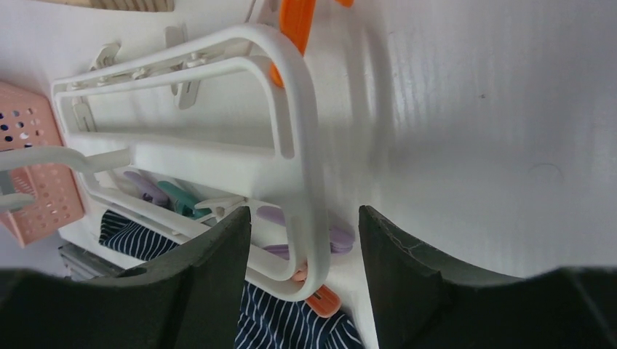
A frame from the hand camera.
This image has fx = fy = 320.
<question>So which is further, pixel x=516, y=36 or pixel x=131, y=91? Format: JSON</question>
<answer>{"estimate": "pixel x=131, y=91"}</answer>
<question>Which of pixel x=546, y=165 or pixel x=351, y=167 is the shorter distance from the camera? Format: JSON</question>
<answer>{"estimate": "pixel x=546, y=165"}</answer>
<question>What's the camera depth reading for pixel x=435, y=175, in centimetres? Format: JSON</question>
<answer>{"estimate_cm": 14.7}</answer>
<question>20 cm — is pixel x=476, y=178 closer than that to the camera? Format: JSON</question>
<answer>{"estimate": true}</answer>
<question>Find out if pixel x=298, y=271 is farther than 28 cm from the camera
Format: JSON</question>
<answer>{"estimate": false}</answer>
